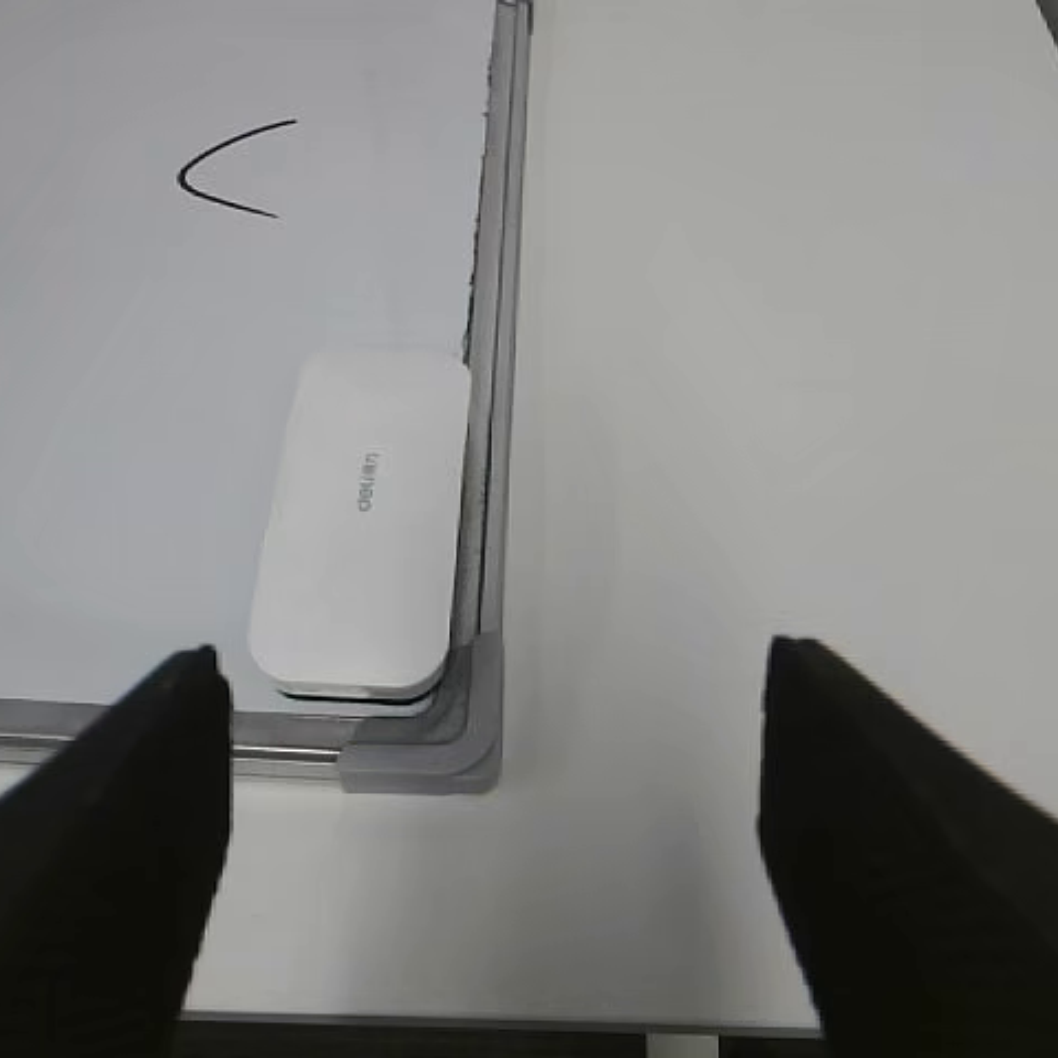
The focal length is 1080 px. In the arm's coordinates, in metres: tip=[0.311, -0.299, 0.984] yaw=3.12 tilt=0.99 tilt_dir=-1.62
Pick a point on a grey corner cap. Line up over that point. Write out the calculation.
Grey corner cap: at (433, 741)
Spot straight below the gripper: (453, 986)
Offset right in the picture ~ -0.006 m
Offset up in the picture ~ 0.064 m
Picture right, in the arm's axes = (cos(yaw), sin(yaw)) = (cos(3.12), sin(3.12)) = (-1.000, 0.022)
Picture up, in the arm's axes = (-sin(yaw), cos(yaw)) = (-0.022, -1.000)
Move = offset right * picture right + offset up * picture up = -0.006 * (-1.000, 0.022) + 0.064 * (-0.022, -1.000) = (0.005, -0.064) m
Goal = tip + move = (0.311, -0.299) + (0.005, -0.064) = (0.316, -0.363) m
Distance to move = sqrt(0.005**2 + (-0.064)**2) = 0.064 m
Lined up before moving (within 0.02 m)? 0.064 >= 0.02, so no
